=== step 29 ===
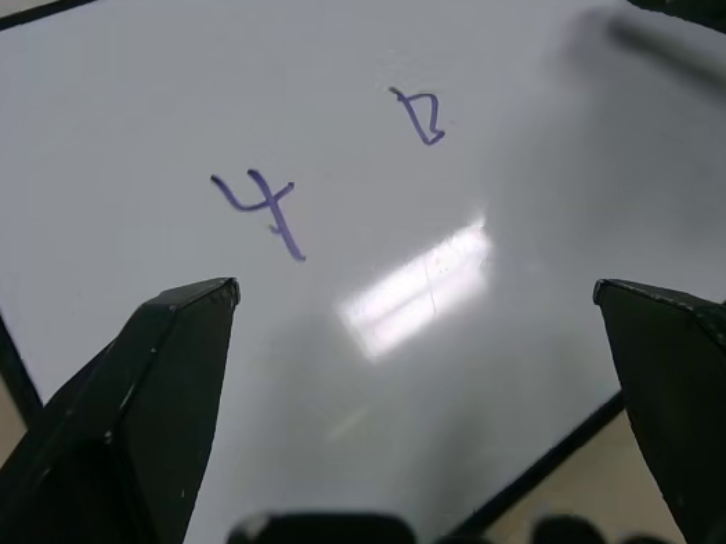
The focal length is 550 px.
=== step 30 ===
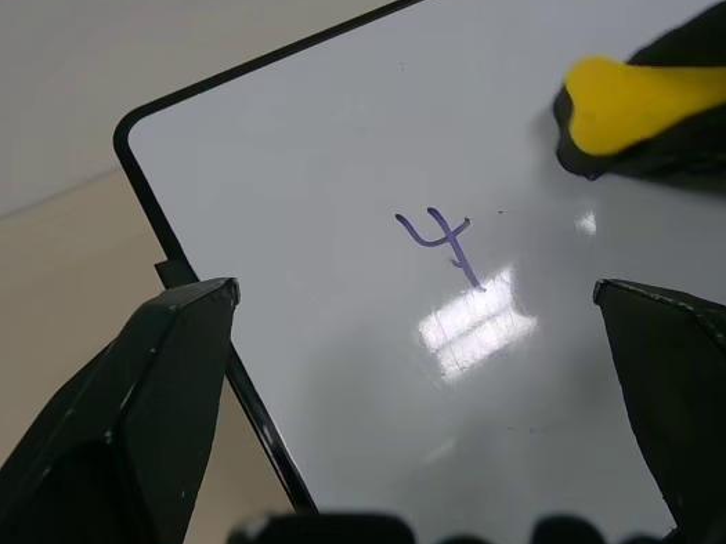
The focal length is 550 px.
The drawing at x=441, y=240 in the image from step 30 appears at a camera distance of 165 millimeters.
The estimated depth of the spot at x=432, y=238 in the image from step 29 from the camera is 158 millimeters.
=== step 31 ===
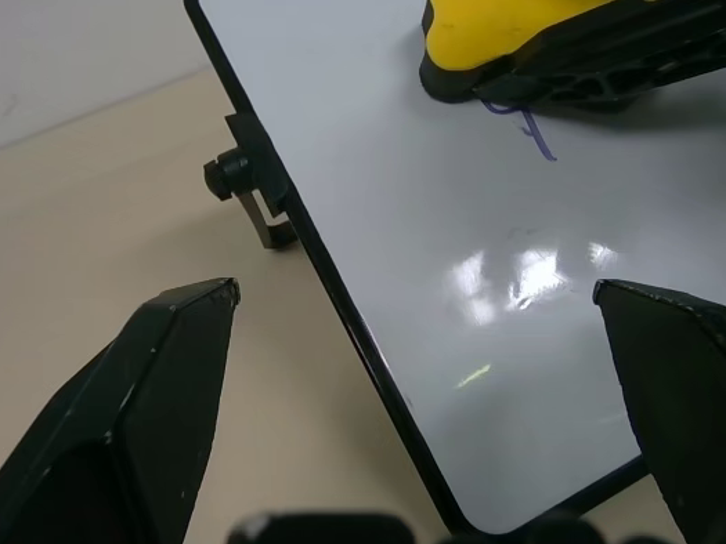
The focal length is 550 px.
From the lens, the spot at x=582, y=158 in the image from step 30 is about 168 millimeters away.
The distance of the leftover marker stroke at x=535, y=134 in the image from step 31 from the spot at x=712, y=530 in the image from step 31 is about 114 millimeters.
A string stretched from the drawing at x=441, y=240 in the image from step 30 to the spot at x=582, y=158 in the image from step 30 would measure 52 millimeters.
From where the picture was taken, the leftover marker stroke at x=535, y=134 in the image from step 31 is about 157 millimeters away.
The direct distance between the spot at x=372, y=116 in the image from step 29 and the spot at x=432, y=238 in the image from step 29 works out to 44 millimeters.
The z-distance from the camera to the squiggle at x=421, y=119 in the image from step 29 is 173 millimeters.
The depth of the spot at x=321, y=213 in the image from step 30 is 167 millimeters.
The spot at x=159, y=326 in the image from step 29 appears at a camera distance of 74 millimeters.
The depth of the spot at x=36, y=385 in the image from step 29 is 127 millimeters.
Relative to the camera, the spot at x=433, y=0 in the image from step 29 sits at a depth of 192 millimeters.
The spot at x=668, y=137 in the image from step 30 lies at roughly 155 millimeters from the camera.
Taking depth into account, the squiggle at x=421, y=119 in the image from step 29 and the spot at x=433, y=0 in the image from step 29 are 54 millimeters apart.
